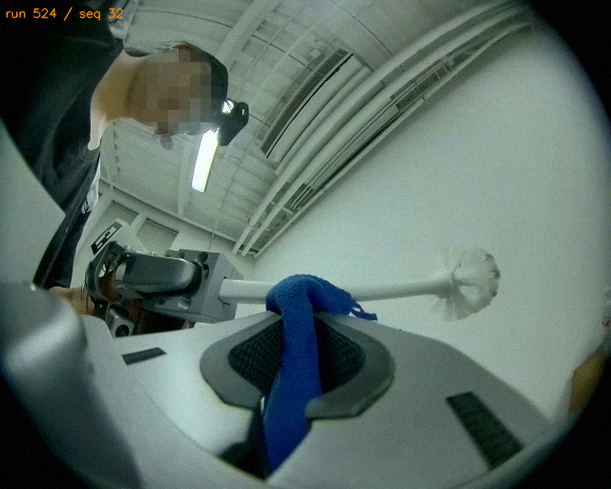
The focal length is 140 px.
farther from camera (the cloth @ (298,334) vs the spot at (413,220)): the spot at (413,220)
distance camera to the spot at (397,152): 94 centimeters
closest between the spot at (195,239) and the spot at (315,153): the spot at (315,153)
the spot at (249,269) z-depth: 265 centimeters
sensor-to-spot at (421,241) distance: 64 centimeters
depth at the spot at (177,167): 156 centimeters
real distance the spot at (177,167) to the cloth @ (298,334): 259 centimeters
